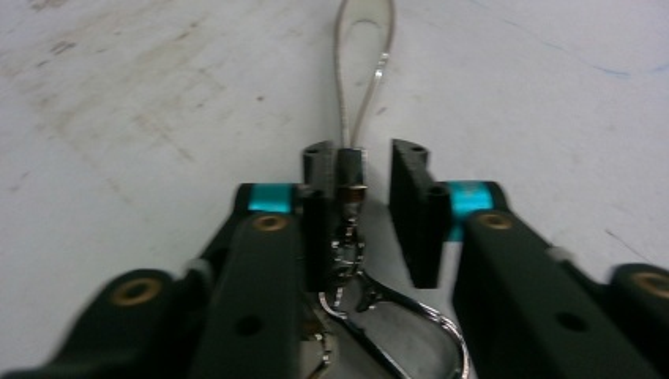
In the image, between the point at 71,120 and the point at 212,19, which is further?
the point at 212,19

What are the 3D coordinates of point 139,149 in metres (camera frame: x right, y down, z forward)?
(-0.065, -0.013, 0.114)

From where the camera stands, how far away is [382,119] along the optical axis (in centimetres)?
12.2

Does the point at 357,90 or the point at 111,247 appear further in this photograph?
the point at 357,90

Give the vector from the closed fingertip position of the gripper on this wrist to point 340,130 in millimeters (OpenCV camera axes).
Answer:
(-7, -27, 7)

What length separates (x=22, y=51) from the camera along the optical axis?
5.15 inches

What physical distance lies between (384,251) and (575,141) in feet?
0.27

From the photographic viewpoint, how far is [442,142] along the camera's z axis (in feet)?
0.39

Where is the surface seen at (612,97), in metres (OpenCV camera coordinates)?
(0.106, -0.035, 0.129)

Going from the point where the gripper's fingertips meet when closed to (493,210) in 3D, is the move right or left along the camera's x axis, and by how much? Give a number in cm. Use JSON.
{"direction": "right", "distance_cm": 2.5}

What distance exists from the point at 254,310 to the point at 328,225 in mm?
32

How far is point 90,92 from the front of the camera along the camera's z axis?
124mm

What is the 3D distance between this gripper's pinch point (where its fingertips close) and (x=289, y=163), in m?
0.03

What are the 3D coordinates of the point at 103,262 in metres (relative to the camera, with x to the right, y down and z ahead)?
(-0.066, 0.021, 0.098)

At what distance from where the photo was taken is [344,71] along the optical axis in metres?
0.13

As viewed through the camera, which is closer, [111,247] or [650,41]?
[111,247]

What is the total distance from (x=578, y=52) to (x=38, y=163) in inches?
8.00

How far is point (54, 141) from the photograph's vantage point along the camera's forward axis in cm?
11.5

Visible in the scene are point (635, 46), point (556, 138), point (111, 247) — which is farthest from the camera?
point (635, 46)

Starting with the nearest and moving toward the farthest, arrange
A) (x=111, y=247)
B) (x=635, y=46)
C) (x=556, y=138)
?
(x=111, y=247) → (x=556, y=138) → (x=635, y=46)

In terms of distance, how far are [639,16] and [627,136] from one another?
0.227 ft

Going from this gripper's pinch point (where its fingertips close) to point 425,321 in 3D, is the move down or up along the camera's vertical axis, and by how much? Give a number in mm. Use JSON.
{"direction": "down", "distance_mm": 30}

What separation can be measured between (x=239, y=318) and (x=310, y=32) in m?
0.12

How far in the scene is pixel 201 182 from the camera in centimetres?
10.9

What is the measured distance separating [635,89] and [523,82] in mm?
43

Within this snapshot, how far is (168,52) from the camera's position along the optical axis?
132 mm

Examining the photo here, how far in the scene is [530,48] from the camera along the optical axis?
13.9 cm
